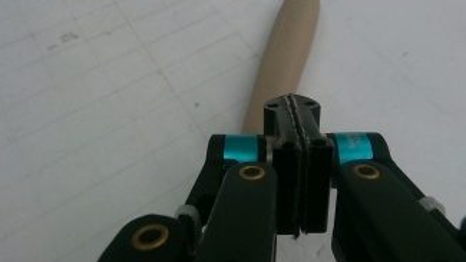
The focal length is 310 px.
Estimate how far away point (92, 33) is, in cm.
17.0
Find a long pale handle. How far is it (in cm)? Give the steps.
Location: (293, 30)
Edge pixels: (264, 52), (303, 65)
Size in the image = sqrt((303 - 264)**2 + (65 - 52)**2) = 41 px
Real size ~ 2.2 cm
Distance = focal length * real size / size in the image = 310 * 2.2 / 41 = 16.6 cm
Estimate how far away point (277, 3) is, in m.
0.189
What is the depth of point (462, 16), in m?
0.193
